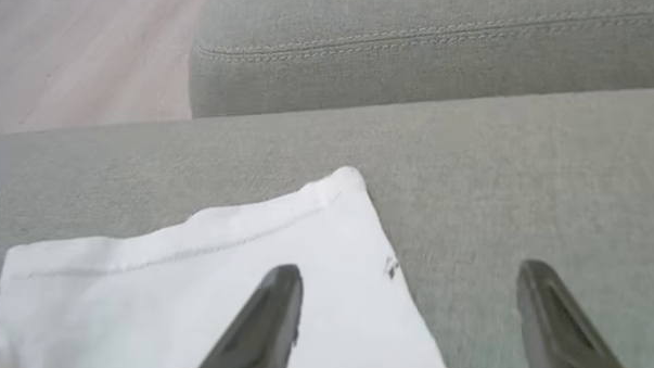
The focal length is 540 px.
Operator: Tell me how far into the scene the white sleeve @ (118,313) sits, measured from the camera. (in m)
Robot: Approximately 0.188 m
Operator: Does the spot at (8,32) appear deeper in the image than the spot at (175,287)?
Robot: Yes
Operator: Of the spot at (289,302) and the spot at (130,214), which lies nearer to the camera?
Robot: The spot at (289,302)
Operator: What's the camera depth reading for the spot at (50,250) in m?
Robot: Approximately 0.216 m
